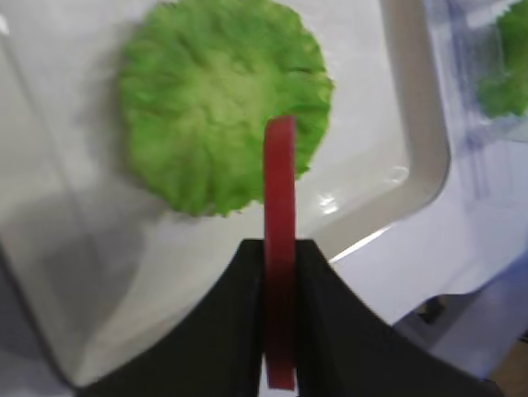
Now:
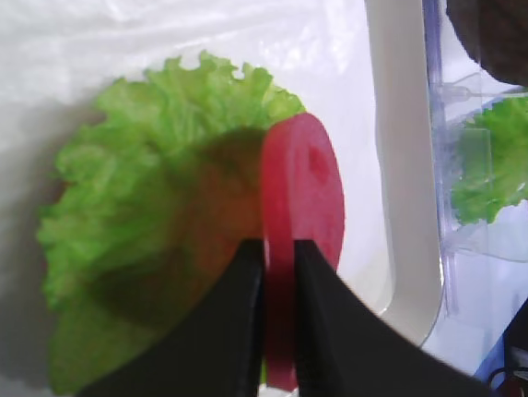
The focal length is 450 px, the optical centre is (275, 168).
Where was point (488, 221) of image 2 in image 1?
[517, 113]
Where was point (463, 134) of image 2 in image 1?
[488, 36]
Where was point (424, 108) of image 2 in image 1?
[422, 10]
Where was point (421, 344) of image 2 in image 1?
[427, 207]
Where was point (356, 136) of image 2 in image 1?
[362, 38]
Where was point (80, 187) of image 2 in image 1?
[144, 65]
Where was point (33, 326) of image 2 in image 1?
[132, 150]
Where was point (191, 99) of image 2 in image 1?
[206, 11]
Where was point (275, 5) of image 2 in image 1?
out of view
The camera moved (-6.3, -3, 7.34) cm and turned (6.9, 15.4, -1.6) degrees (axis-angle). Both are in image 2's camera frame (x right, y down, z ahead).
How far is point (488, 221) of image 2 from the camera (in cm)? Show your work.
In image 1: (517, 113)
Lens distortion: small
Without the rotation = (517, 113) rotated by (-6.9, -15.4, 1.6) degrees = (377, 175)
Shift in x = 377 − 488 = -111 px
Pixels from centre = 377 − 275 = 102 px
Depth = (focal length × move right − pixels from centre × move ahead) ÷ shift = (450 × (-6.3) − 102 × 7.34) ÷ (-111) = (-2835 − 748.68) ÷ (-111) = -3583.68 ÷ (-111) = 32.3 cm
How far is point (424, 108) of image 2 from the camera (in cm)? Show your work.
In image 1: (422, 10)
Lens distortion: small
Without the rotation = (422, 10) rotated by (-6.9, -15.4, 1.6) degrees = (297, 77)
Shift in x = 297 − 424 = -127 px
Pixels from centre = 297 − 275 = 22 px
Depth = (focal length × move right − pixels from centre × move ahead) ÷ shift = (450 × (-6.3) − 22 × 7.34) ÷ (-127) = (-2835 − 161.48) ÷ (-127) = -2996.48 ÷ (-127) = 23.6 cm
